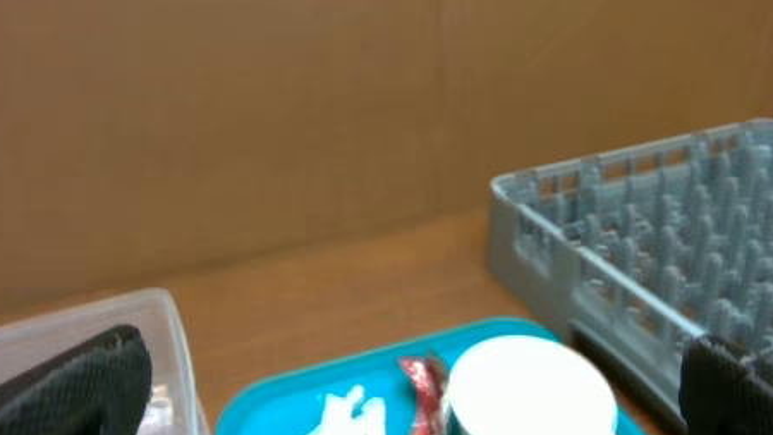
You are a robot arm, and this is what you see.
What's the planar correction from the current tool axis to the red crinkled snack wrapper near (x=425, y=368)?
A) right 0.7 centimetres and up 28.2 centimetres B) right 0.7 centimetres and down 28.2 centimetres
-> B
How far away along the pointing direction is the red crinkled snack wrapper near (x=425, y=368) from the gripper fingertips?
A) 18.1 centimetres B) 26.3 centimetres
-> B
